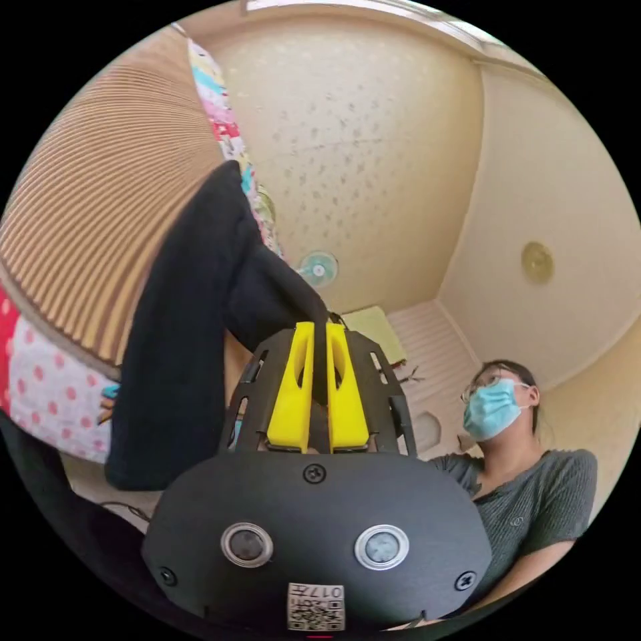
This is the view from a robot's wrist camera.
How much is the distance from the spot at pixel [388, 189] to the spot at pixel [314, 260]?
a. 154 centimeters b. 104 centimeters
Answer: b. 104 centimeters
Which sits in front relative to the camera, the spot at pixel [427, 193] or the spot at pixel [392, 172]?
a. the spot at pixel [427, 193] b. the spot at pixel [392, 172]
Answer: b. the spot at pixel [392, 172]
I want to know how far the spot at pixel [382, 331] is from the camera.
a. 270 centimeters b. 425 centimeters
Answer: a. 270 centimeters
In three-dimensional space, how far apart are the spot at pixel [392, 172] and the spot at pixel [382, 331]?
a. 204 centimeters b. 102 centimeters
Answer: a. 204 centimeters
